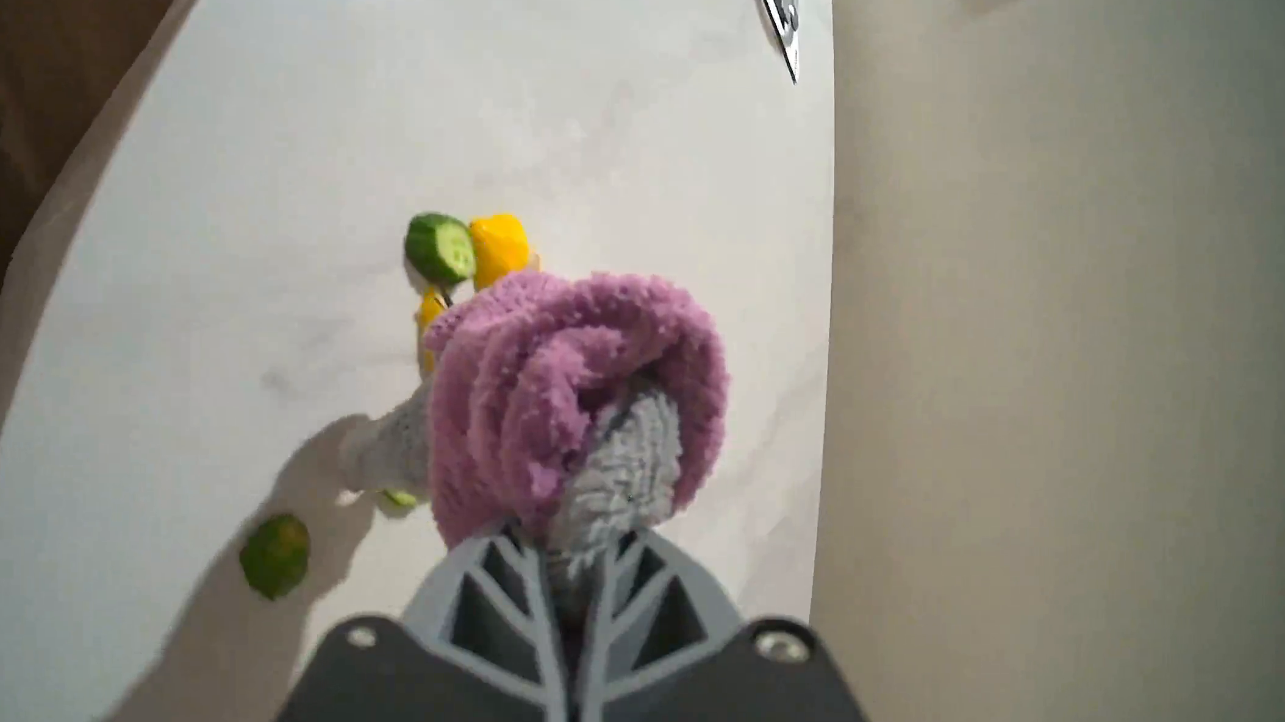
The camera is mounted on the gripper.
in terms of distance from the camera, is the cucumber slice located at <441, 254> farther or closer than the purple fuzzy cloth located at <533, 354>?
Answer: farther
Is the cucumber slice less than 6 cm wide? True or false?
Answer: true
